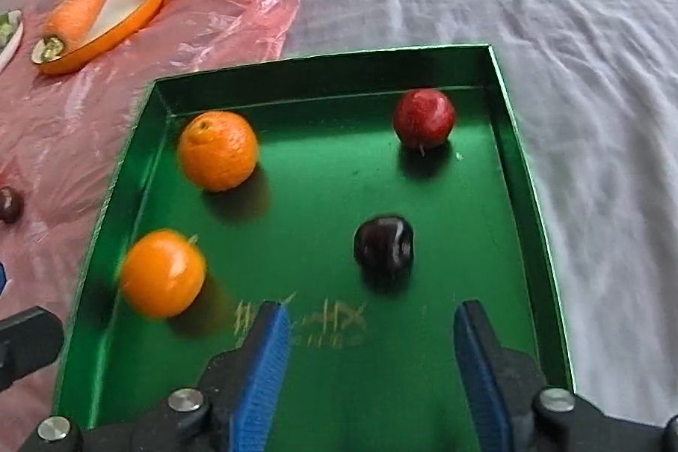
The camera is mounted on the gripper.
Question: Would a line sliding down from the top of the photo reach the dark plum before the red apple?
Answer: no

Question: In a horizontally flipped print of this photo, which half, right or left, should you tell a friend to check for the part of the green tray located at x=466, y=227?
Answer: left

